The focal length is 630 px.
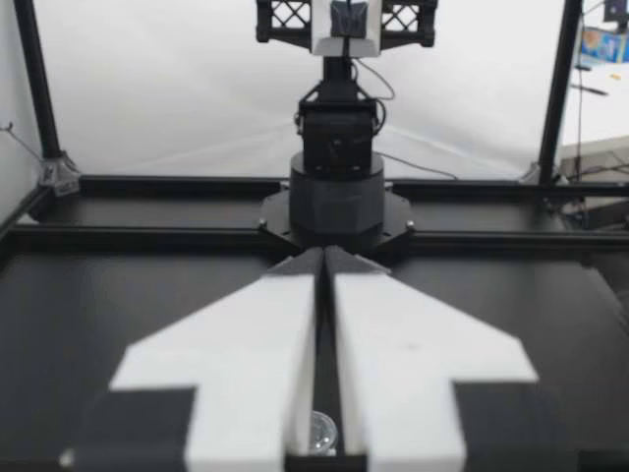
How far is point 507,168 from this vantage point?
3.256 ft

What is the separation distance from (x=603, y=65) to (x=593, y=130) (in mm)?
542

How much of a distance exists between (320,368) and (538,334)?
219 millimetres

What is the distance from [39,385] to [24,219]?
1.076ft

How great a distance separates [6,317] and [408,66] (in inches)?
25.44

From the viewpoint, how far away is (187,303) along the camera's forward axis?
0.67 metres

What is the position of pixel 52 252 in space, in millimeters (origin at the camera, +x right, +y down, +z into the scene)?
(-345, 24, 768)

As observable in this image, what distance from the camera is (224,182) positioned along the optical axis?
0.92m

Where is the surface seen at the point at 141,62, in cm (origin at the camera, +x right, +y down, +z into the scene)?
(-29.0, -25.7, 94.3)

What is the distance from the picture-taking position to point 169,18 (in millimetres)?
920

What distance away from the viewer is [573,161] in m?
1.01

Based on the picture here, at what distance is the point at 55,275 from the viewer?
0.72 meters

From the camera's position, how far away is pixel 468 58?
932mm

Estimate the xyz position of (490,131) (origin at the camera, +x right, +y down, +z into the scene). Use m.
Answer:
(0.244, -0.158, 0.976)

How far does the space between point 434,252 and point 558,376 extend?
23.9cm

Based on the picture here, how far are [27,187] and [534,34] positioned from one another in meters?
0.74

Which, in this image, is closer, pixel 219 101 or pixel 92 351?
pixel 92 351

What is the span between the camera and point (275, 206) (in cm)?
81.7

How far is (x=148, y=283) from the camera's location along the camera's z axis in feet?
2.32

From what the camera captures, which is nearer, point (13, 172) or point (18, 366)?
point (18, 366)

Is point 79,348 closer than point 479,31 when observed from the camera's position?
Yes
